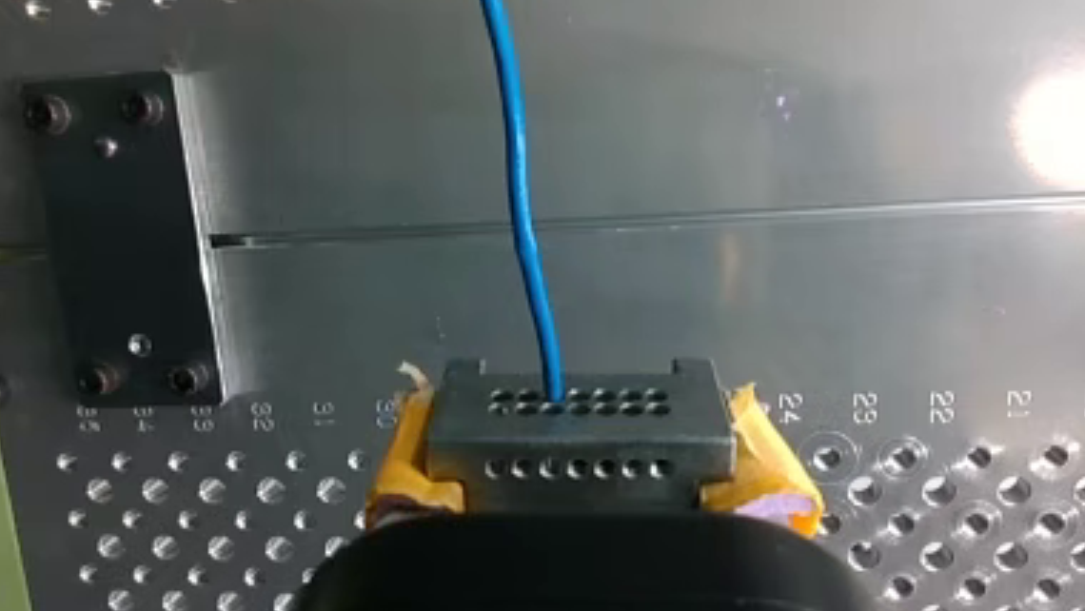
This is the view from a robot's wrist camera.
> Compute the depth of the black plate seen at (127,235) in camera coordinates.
Maybe 25.7cm.
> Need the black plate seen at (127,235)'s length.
It measures roughly 9.8cm.
